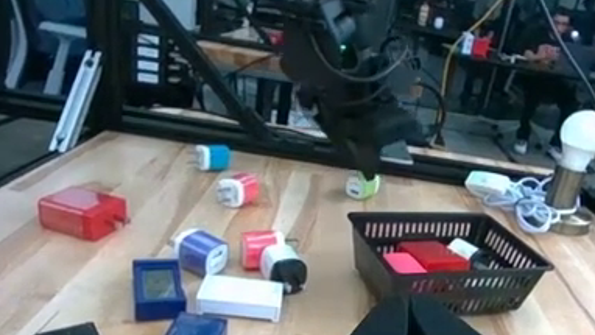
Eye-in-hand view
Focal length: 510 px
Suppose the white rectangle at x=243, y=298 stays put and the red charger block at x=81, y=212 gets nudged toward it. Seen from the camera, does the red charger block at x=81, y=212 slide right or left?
Right.
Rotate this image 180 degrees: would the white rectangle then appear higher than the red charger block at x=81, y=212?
Yes.
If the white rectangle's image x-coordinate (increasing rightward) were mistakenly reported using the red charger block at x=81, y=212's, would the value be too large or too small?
Too small.
